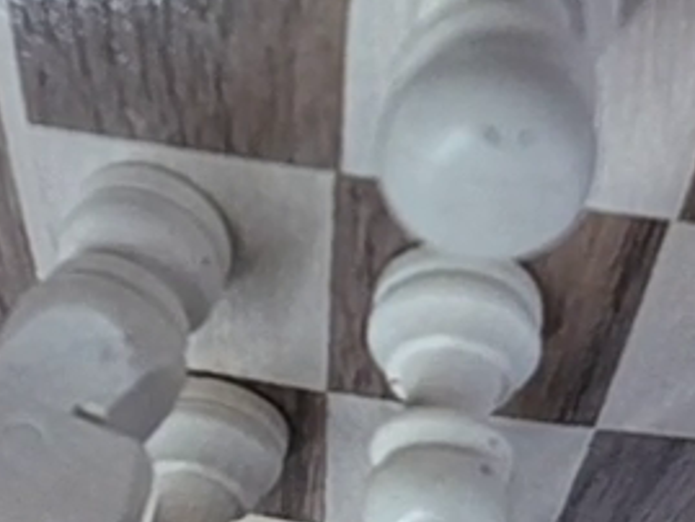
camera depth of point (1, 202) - 0.09 metres
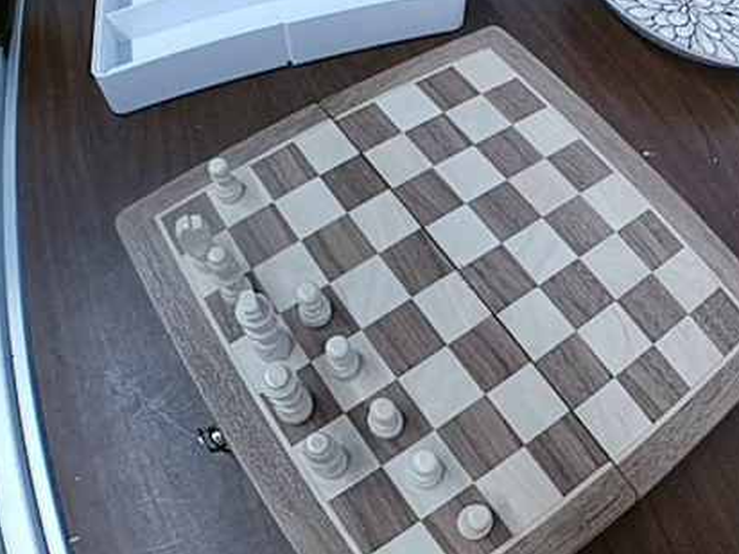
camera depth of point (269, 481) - 0.27 metres
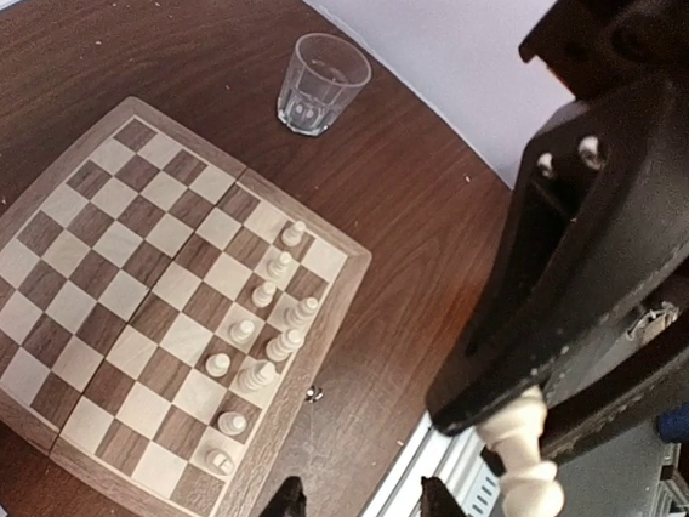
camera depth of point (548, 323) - 0.06 metres
